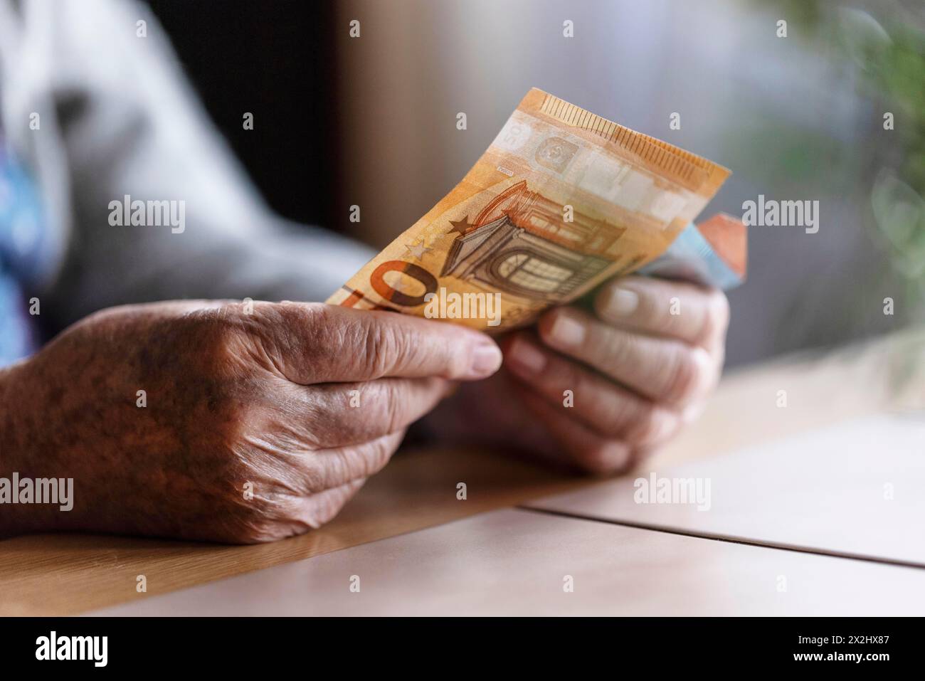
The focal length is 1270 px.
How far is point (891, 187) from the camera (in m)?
0.668
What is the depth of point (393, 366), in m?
0.435
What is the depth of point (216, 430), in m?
0.408
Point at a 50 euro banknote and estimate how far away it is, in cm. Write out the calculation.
Pixel: (553, 222)
Edge pixels: (327, 299), (727, 174)
Span in pixels = sqrt((727 - 327)**2 + (299 - 174)**2) = 419 px
True span ~ 14.6 cm
Distance = focal length * true span / span in pixels = 1270 * 14.6 / 419 = 44.3 cm
